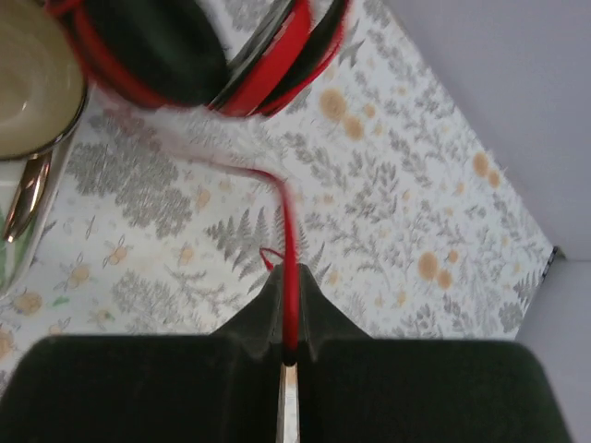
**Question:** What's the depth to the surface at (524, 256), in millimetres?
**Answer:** 638mm

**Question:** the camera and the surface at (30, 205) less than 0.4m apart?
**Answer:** yes

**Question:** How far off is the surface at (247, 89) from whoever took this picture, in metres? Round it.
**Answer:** 0.21m

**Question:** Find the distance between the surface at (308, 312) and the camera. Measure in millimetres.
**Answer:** 91mm

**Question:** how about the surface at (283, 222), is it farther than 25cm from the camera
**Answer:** yes

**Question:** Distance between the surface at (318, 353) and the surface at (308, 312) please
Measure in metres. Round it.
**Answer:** 0.05m

